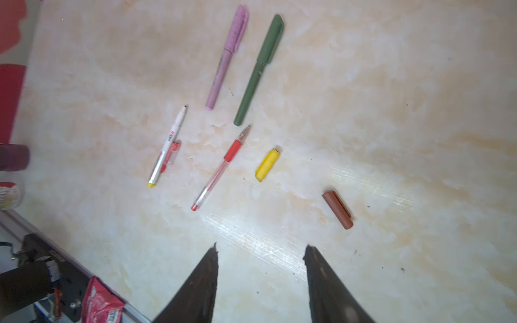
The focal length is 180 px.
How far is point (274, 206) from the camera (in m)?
0.229
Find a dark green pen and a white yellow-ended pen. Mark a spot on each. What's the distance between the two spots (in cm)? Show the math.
Dark green pen: pixel (275, 30), depth ≈ 22.6 cm
White yellow-ended pen: pixel (153, 178), depth ≈ 27.8 cm
Gap in the image plane ≈ 25.7 cm
Depth gap = 27.8 − 22.6 = 5.2 cm
Distance = √(gap in the image plane² + depth gap²) = √(25.7² + 5.2²) = 26.2 cm
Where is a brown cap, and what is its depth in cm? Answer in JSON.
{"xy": [338, 207], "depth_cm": 19.9}
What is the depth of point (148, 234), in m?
0.285
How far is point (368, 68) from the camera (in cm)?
20.4
